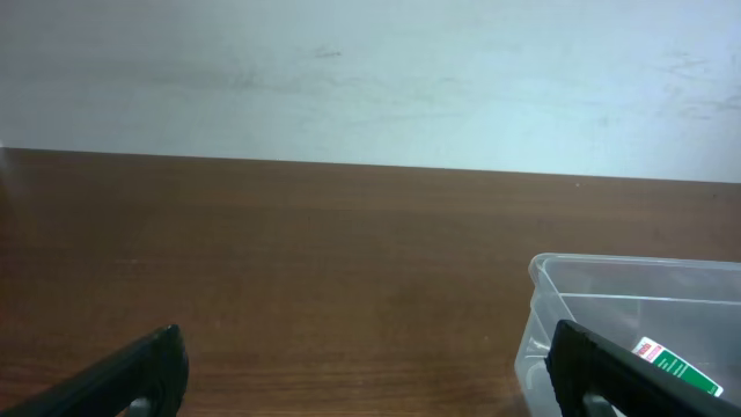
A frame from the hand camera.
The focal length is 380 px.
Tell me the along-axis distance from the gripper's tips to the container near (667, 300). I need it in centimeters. 14.5 cm.
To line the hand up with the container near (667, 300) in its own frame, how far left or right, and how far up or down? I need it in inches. Right 8.5 in and down 4.2 in.
